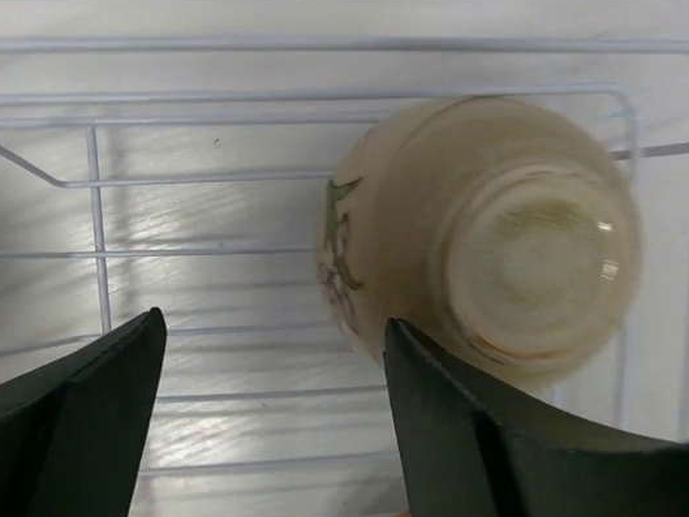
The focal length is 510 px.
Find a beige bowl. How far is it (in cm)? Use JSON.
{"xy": [482, 224], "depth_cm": 14.5}
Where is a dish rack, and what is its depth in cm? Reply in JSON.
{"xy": [262, 472], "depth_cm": 24.3}
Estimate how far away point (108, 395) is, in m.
0.106
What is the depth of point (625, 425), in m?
0.253
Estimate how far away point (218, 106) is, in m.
0.218
